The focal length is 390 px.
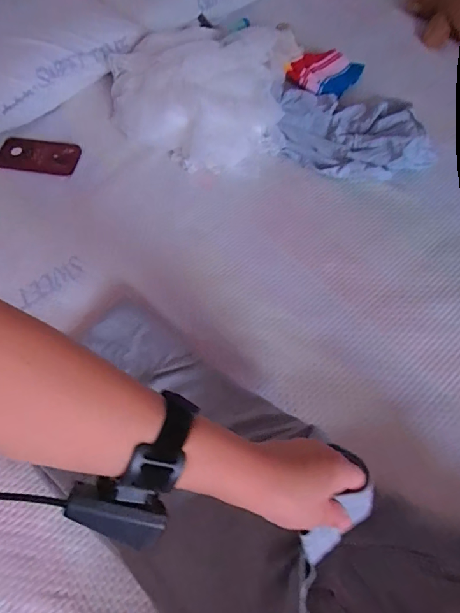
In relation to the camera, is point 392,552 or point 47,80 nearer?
point 392,552

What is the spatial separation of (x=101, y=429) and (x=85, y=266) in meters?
0.544

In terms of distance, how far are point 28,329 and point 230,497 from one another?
0.599 ft

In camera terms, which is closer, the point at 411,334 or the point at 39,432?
the point at 39,432

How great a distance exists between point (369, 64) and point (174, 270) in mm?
760

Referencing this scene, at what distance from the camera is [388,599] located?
1.407 ft

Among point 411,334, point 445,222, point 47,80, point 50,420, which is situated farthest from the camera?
point 47,80

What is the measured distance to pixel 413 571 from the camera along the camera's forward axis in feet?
1.411

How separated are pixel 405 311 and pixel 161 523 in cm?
49.3

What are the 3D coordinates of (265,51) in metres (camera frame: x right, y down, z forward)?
(0.075, -0.531, 0.809)

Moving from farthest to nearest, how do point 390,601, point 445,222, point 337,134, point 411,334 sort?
1. point 337,134
2. point 445,222
3. point 411,334
4. point 390,601

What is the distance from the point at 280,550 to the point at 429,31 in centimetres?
114.6

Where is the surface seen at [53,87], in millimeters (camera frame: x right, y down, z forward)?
(-400, -496, 878)

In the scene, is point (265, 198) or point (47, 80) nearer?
point (265, 198)

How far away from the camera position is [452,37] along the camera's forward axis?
91.6 cm

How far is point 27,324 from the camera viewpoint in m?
0.222

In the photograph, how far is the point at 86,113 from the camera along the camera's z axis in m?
0.877

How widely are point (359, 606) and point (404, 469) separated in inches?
6.29

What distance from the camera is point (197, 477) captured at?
0.266 metres

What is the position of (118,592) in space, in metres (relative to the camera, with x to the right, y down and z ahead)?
(-0.130, 0.333, 0.451)

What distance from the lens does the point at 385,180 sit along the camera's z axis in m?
0.734

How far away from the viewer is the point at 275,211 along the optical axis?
739 millimetres

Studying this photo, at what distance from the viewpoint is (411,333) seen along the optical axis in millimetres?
594
